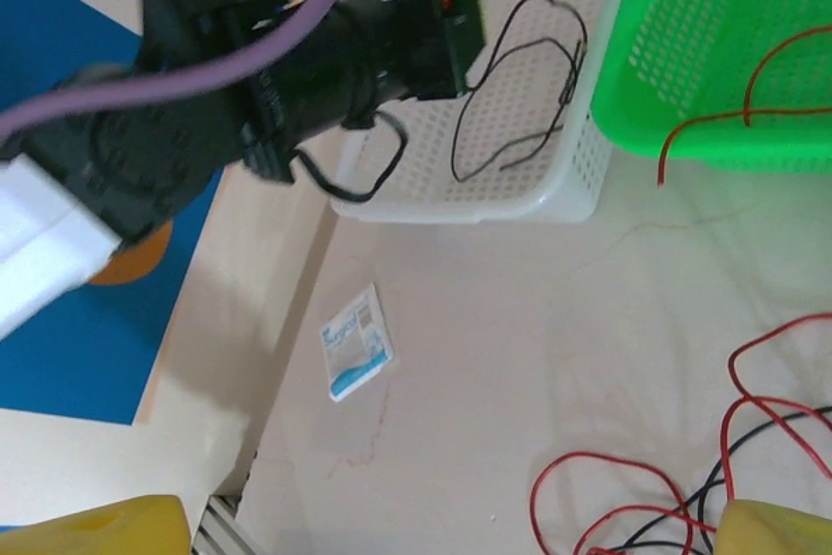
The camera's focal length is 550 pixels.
Prompt: Relative to the knot seen at (657, 545), which way, left or right in the camera view, is the gripper's sideways misalignment?
Response: left

Prompt: Suppose a hand presses on the camera-view right side of the knot seen at (657, 545) and shoves it sideways; will the knot seen at (657, 545) go away from the gripper or toward the gripper?
Response: toward the gripper

Prompt: Suppose the green basket seen at (727, 77) gets bumped leftward in the photo. Does that move it toward the centre?
Response: yes

